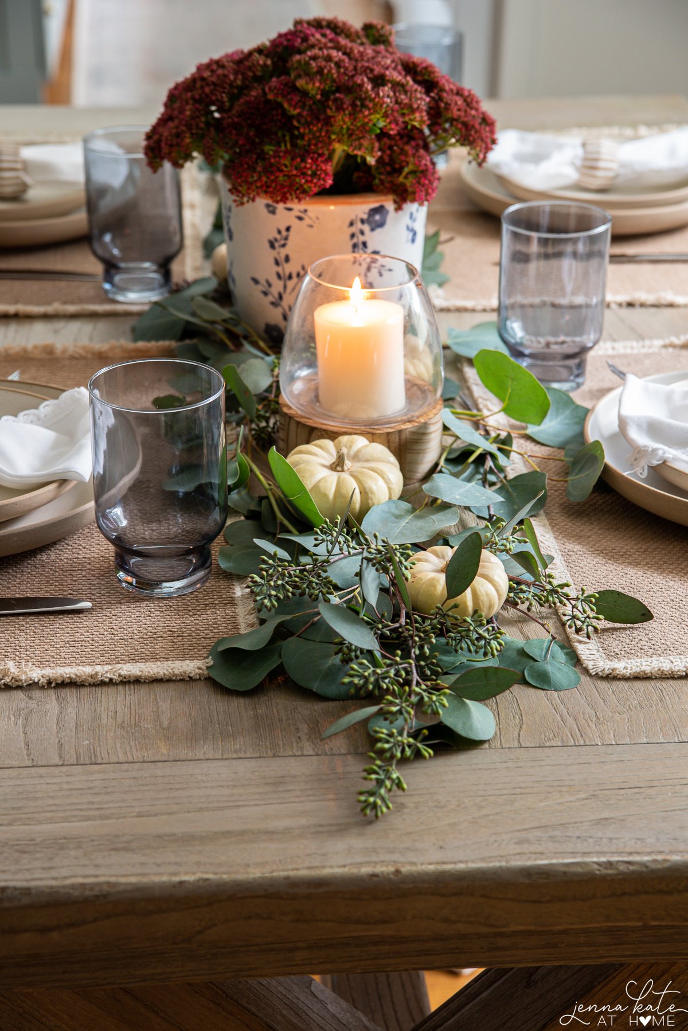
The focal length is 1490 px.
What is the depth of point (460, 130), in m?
1.098
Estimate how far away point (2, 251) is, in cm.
139.6
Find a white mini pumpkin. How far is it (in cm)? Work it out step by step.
Position in the image: (347, 474)
Opposite edges: (289, 463), (402, 484)
Size in the image = sqrt((402 - 289)^2 + (484 - 463)^2) = 115 px
Actual size ≈ 6.9 cm
Distance from the camera = focal length * actual size / size in the image = 1490 * 6.9 / 115 = 89.4 cm
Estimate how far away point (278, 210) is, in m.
1.099
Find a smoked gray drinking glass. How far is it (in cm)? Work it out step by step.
Position in the image: (159, 469)
Opposite edges: (155, 360), (165, 595)
Size in the image = sqrt((165 - 155)^2 + (595 - 360)^2) = 235 px
Actual size ≈ 13.4 cm
Distance from the camera = focal length * actual size / size in the image = 1490 * 13.4 / 235 = 85.0 cm
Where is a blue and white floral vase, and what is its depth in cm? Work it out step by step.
Position in the image: (303, 243)
Opposite edges: (227, 272), (425, 206)
Size in the image = sqrt((425 - 227)^2 + (272 - 206)^2) = 209 px
Actual size ≈ 15.7 cm
Distance from the camera = focal length * actual size / size in the image = 1490 * 15.7 / 209 = 111.9 cm
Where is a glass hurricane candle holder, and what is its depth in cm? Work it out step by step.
Position in the image: (362, 344)
Opposite edges: (360, 425), (362, 254)
Size in the image = sqrt((362 - 360)^2 + (425 - 254)^2) = 171 px
Actual size ≈ 10.8 cm
Distance from the camera = focal length * actual size / size in the image = 1490 * 10.8 / 171 = 94.1 cm
